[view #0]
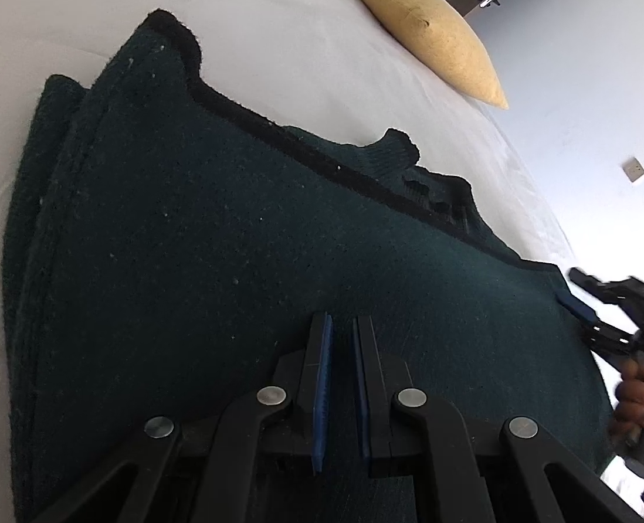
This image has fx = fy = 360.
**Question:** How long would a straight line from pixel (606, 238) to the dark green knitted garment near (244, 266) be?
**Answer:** about 167.7 centimeters

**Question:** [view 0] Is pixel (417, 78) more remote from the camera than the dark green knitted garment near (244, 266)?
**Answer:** yes

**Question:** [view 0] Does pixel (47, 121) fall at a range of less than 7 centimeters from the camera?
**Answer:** no

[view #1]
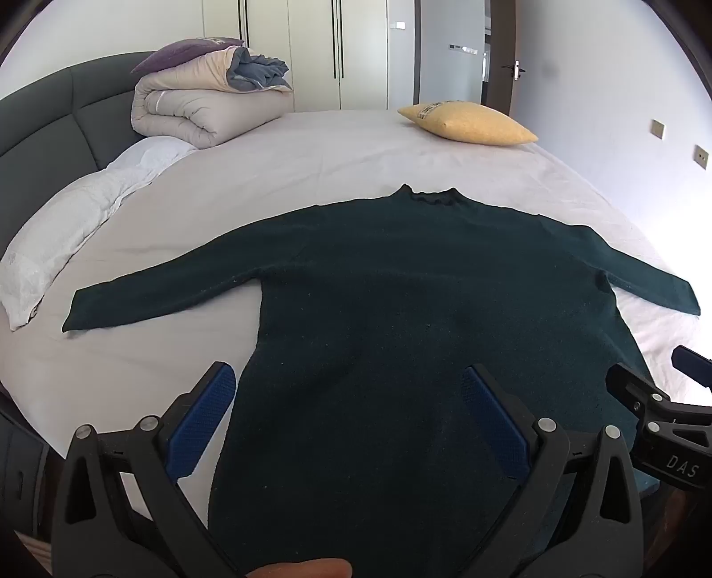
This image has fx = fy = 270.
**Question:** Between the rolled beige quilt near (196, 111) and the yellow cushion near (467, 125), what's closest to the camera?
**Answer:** the yellow cushion

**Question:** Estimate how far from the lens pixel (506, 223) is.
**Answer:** about 43.6 centimeters

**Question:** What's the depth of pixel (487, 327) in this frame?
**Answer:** about 28.6 centimeters

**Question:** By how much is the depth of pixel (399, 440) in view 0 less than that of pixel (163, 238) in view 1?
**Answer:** 40.3 centimeters

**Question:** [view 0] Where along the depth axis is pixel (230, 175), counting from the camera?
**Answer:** about 13.8 centimeters

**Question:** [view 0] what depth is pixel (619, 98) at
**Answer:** about 116.1 centimeters

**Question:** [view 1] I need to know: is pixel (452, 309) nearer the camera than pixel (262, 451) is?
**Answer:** no

